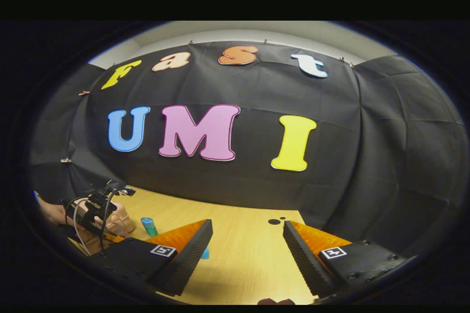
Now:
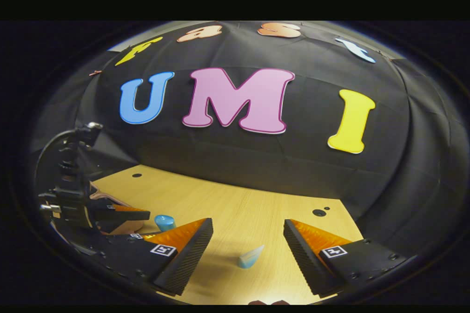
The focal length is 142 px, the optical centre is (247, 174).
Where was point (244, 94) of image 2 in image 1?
[202, 130]
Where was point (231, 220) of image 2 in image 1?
hidden
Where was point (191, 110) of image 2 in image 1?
[164, 142]
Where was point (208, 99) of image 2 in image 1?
[176, 134]
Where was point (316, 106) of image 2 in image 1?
[260, 132]
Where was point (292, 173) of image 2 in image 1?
[245, 191]
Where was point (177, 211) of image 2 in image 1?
[158, 221]
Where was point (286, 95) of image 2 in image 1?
[233, 128]
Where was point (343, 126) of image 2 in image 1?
[284, 149]
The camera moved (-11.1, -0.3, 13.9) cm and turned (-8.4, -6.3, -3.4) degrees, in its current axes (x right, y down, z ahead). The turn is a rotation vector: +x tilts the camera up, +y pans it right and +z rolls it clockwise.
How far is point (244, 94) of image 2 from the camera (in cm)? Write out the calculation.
Match in image 1: (202, 130)
Lens distortion: too large to triangulate
Estimated depth ≈ 40.2 cm
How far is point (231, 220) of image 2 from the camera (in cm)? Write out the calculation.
Match in image 1: hidden, so can't triangulate
Estimated depth ≈ 39.7 cm
